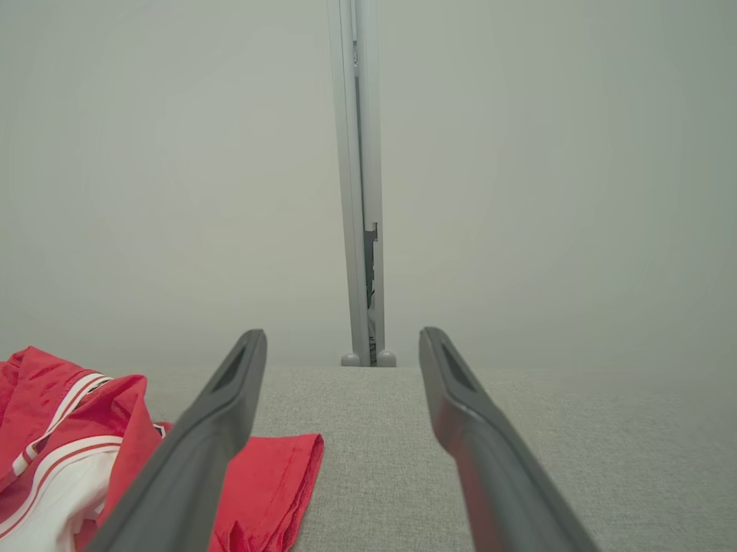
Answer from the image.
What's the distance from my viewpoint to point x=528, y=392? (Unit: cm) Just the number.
40.4
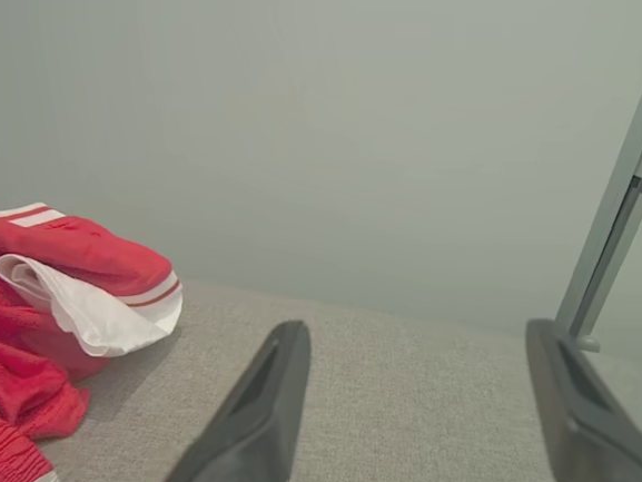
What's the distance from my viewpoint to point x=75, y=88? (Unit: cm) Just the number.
73.0
